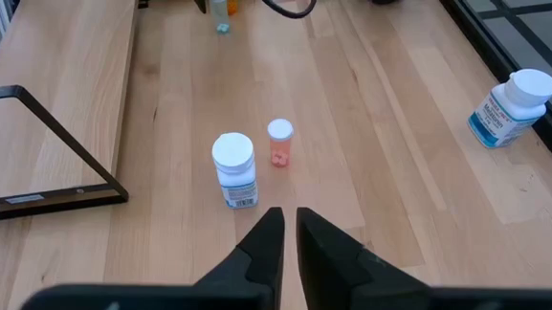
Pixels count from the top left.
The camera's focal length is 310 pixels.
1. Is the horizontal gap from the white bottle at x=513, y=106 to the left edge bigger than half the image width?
yes
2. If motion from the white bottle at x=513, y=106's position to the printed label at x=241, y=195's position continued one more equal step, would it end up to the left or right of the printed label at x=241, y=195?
left
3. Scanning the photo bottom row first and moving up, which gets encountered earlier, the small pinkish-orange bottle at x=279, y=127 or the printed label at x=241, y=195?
the printed label
